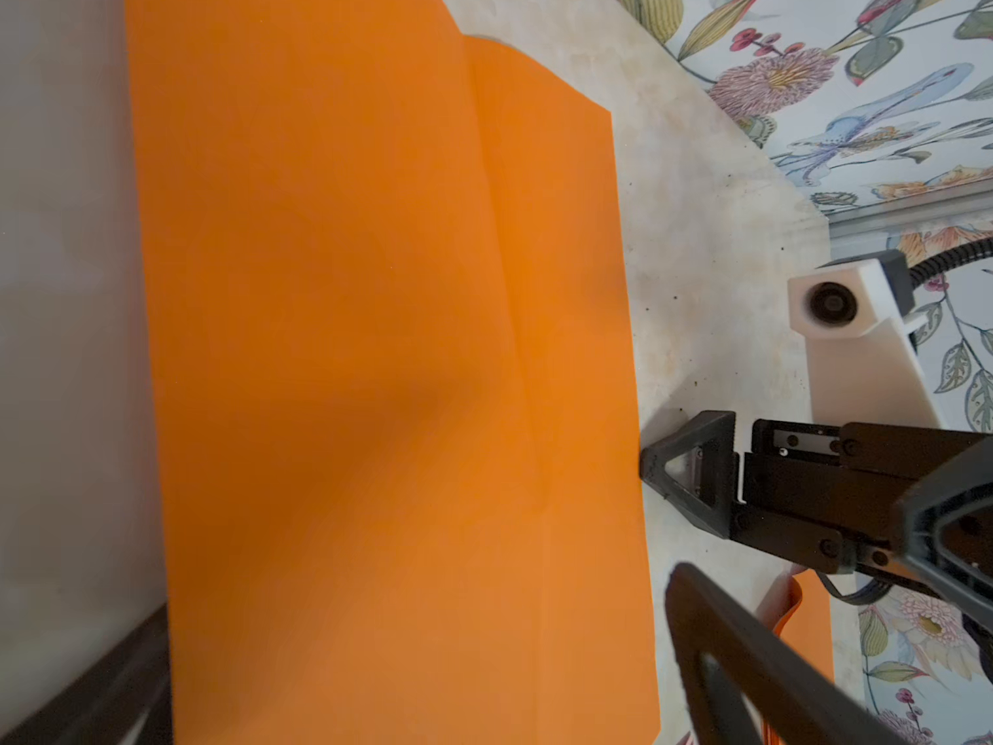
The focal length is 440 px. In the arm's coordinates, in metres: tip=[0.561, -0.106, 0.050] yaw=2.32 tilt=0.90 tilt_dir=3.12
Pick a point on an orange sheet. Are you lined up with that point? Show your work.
Orange sheet: pixel (391, 347)
Where the gripper would land, going straight down: (385, 558)
Error right in the picture ≈ -0.001 m
Error up in the picture ≈ 0.052 m
Picture right, in the arm's axes = (cos(yaw), sin(yaw)) = (cos(2.32), sin(2.32)) = (-0.681, 0.732)
Picture up, in the arm's axes = (-sin(yaw), cos(yaw)) = (-0.732, -0.681)
Move = error right * picture right + error up * picture up = -0.001 * (-0.681, 0.732) + 0.052 * (-0.732, -0.681) = (-0.037, -0.036) m
New position = tip + move = (0.561, -0.106) + (-0.037, -0.036) = (0.524, -0.142) m
Distance to move = sqrt((-0.037)^2 + (-0.036)^2) = 0.052 m
Lined up (within 0.02 m)? 0.052 >= 0.02, so no
